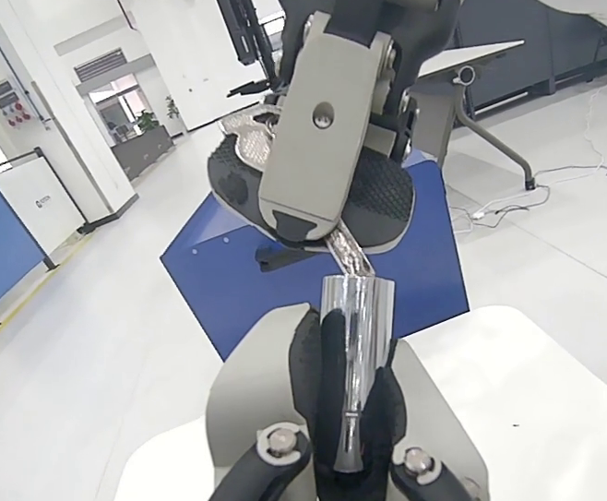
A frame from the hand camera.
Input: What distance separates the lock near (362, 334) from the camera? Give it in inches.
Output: Estimated at 4.5 inches.
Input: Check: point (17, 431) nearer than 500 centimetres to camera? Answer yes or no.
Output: Yes.
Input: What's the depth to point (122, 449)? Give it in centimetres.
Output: Point (122, 449) sits about 166.8 centimetres away.
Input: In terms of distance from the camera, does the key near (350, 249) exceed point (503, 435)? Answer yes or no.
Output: No.
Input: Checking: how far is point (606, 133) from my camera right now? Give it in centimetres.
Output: 281.9 centimetres or so.
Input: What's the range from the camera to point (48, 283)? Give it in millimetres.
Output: About 4622 millimetres from the camera.
